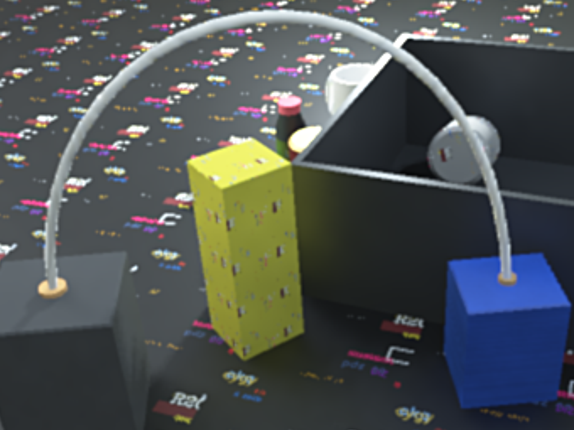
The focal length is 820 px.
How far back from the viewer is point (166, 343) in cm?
88.8

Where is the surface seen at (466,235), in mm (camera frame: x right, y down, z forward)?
(178, 20, 813)

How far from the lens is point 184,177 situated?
3.947 feet

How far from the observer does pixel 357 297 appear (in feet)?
2.994

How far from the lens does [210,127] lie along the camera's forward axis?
1.344 meters

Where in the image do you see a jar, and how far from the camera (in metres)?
[458,154], 1.011 metres

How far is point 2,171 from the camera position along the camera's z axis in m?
1.260

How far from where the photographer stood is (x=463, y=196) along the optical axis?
0.792 meters

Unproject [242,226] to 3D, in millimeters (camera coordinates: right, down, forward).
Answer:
(-42, 11, 778)

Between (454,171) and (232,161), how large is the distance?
0.346 meters

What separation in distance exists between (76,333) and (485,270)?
370 millimetres

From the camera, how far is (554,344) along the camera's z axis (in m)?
0.737

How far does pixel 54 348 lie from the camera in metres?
0.690

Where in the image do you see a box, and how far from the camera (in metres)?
(249, 245), 0.792 metres
